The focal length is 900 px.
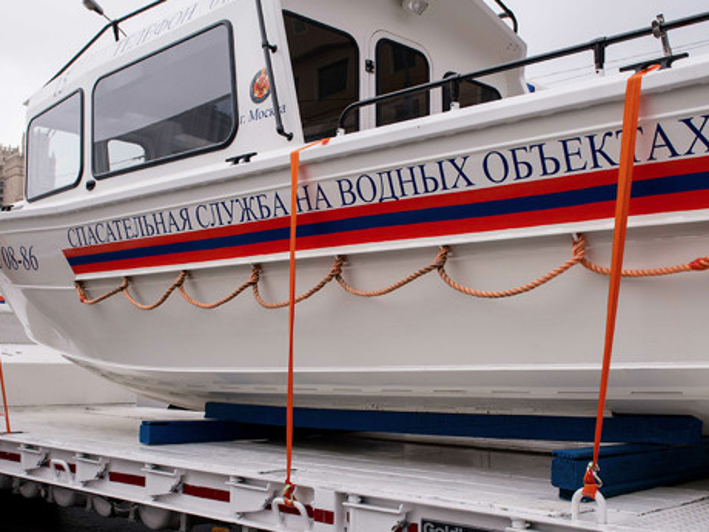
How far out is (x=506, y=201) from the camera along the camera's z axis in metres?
3.15

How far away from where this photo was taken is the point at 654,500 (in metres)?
2.87

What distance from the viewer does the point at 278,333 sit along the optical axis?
13.5 ft

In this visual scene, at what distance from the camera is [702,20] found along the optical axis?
9.44ft

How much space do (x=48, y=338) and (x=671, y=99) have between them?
421 centimetres

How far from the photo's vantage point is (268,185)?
3837 mm

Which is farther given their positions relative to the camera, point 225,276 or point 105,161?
point 105,161

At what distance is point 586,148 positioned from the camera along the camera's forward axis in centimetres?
292

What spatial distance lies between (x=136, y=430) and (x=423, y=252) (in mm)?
2821

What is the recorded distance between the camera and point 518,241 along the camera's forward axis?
125 inches

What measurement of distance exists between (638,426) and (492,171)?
106 centimetres

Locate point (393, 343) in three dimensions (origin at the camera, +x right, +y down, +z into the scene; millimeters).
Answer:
(162, 318, 3706)

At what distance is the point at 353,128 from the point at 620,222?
6.32 ft

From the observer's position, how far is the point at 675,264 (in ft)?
9.38

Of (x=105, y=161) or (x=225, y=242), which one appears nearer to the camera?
(x=225, y=242)

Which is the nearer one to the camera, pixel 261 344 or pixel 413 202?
pixel 413 202

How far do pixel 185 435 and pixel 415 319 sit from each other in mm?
1663

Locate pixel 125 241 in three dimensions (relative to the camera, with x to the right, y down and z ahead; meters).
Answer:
(-1.15, -0.12, 4.61)

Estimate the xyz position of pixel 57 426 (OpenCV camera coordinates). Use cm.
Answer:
(-184, 99, 564)

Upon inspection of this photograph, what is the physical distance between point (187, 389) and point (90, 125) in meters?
1.56

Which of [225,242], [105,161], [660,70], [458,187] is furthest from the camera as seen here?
[105,161]

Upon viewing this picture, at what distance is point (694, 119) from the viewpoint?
271 centimetres

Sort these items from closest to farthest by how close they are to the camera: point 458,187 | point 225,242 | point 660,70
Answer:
point 660,70, point 458,187, point 225,242
